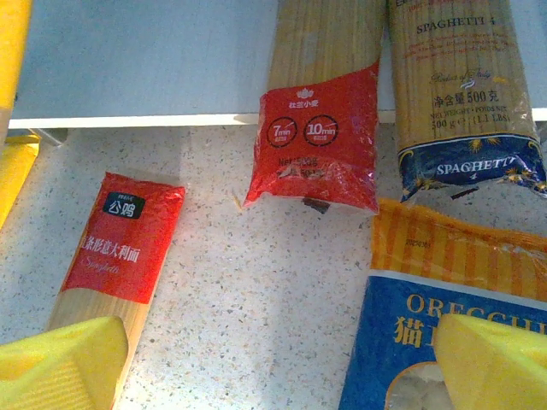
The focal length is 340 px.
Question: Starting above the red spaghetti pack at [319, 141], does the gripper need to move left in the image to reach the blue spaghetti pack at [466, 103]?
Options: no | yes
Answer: no

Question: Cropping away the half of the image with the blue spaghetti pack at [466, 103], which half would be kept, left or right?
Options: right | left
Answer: left

